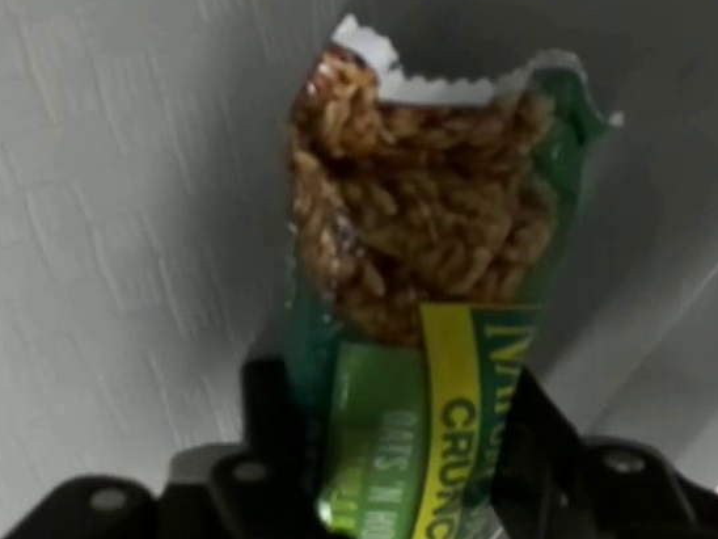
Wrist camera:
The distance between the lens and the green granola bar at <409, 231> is 0.137 m.
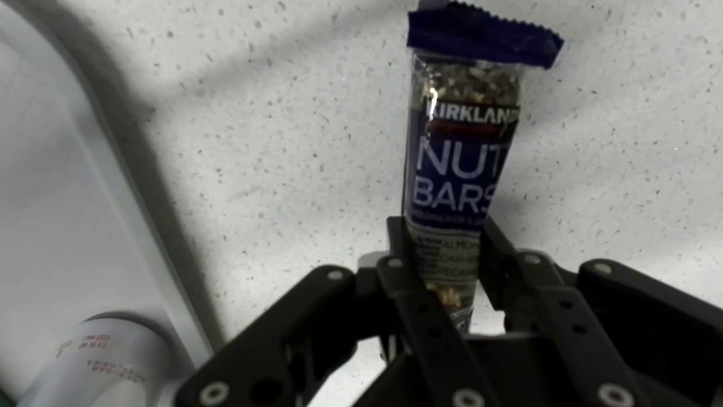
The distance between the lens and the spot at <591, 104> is 0.205 m.
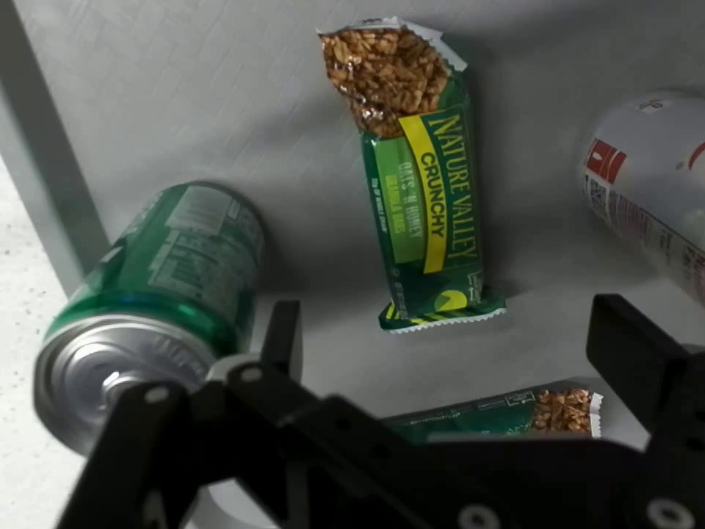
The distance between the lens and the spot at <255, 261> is 0.203 m.
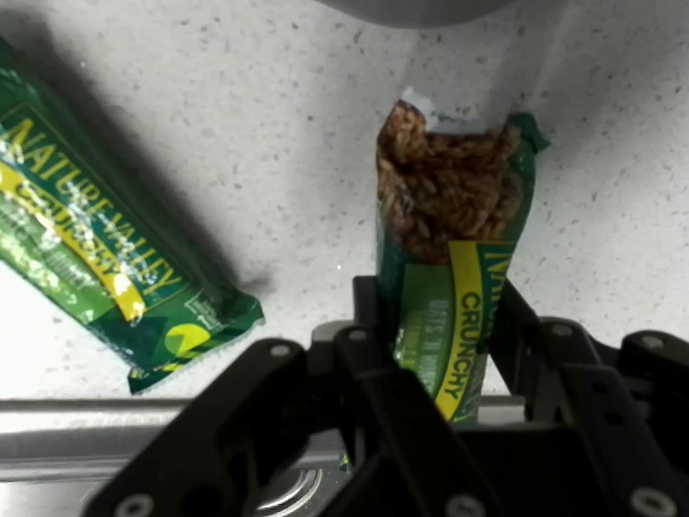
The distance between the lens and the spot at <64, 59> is 0.143 m.
